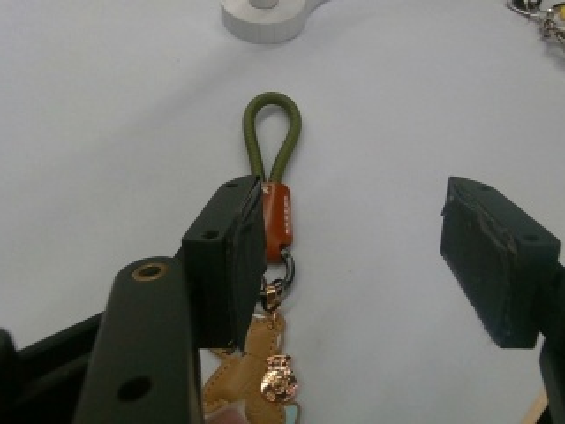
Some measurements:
[INFO] the gold charm at (279, 386) width estimate: 1.4cm
